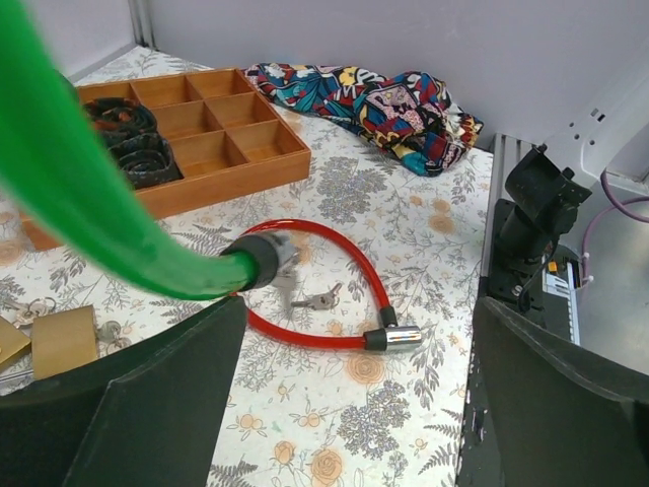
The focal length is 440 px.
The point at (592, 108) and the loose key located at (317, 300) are 371 millimetres apart.
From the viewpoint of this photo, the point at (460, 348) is 478 millimetres away.
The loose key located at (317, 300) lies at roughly 502 millimetres from the camera.
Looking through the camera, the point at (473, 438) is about 408 millimetres away.
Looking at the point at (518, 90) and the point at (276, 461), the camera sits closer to the point at (276, 461).
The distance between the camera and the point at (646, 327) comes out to 521 millimetres.
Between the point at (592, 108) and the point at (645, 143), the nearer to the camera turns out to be the point at (592, 108).
